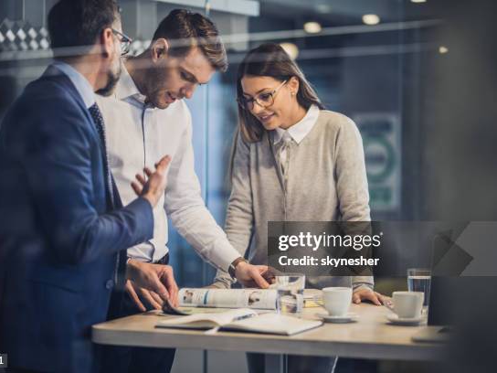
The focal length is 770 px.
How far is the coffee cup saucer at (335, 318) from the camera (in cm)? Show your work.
Endpoints: (319, 318), (358, 318)
Physical span ≈ 11.0 cm
Span in pixels = 358 − 319 = 39 px
Distance = focal length × physical span / span in pixels = 770 × 11.0 / 39 = 217.2 cm
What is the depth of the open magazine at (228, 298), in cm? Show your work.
Endpoints: (178, 298), (277, 299)
Physical span ≈ 31.5 cm
Span in pixels = √((277 − 178)² + (299 − 298)²) = 99 px
Distance = focal length × physical span / span in pixels = 770 × 31.5 / 99 = 245.0 cm
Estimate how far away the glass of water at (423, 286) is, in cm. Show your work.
Endpoints: (426, 268), (425, 314)
Physical span ≈ 14.4 cm
Span in pixels = √((426 − 425)² + (314 − 268)²) = 46 px
Distance = focal length × physical span / span in pixels = 770 × 14.4 / 46 = 241.0 cm
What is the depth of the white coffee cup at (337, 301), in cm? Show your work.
Endpoints: (322, 300), (351, 300)
Physical span ≈ 8.3 cm
Span in pixels = 351 − 322 = 29 px
Distance = focal length × physical span / span in pixels = 770 × 8.3 / 29 = 220.4 cm
